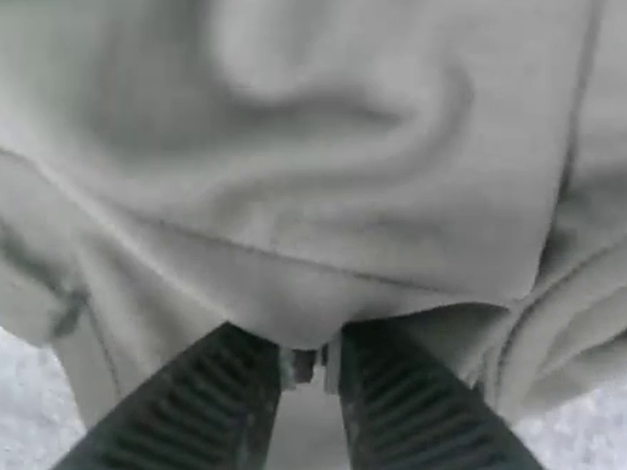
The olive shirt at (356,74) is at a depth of 4.2 inches.
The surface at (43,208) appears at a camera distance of 5.5 inches.
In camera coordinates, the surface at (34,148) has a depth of 4.8 inches.
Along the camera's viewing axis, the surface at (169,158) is 4.6 inches out.
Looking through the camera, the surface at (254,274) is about 4.8 inches away.
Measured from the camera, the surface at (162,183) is 4.7 inches away.
